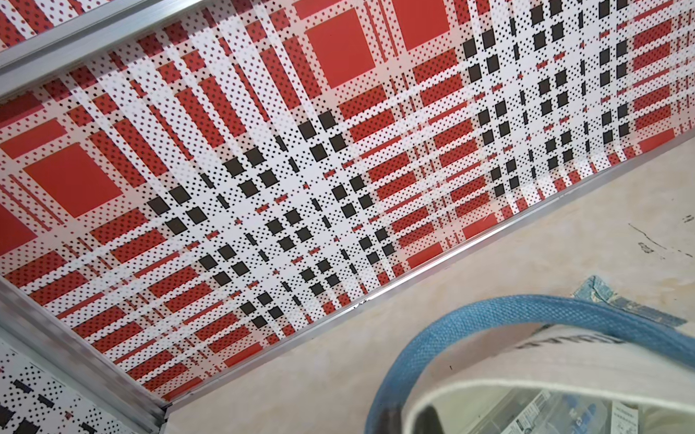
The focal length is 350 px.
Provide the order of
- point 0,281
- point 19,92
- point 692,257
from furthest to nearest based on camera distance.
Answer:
point 0,281
point 19,92
point 692,257

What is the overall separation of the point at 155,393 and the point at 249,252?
307 mm

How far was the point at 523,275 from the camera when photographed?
0.482 metres

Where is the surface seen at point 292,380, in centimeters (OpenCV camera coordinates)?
(-7.8, 23.5, 55.2)

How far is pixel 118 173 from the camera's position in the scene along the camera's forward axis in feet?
1.659

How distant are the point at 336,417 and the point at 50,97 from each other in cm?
48.4

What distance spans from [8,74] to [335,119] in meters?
0.338

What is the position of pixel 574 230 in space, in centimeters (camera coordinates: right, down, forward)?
(35.7, 2.0, 50.0)

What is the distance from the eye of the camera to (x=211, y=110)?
49.0cm

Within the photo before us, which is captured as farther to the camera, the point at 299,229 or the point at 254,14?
the point at 299,229

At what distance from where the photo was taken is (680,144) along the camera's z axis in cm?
53.1

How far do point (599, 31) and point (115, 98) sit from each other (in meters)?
0.673

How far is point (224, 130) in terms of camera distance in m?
0.503

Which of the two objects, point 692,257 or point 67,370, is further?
point 67,370

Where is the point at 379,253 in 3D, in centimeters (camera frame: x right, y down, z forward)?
(6.1, 6.2, 62.9)

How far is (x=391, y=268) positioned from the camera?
64.6 cm

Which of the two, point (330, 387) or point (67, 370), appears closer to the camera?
point (330, 387)

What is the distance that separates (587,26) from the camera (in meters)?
0.493

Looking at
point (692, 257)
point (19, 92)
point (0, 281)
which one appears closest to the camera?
point (692, 257)

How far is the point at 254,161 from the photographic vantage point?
527 mm

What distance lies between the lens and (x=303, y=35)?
0.463m

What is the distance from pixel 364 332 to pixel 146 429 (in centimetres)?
40.3

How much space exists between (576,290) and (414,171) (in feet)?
0.949
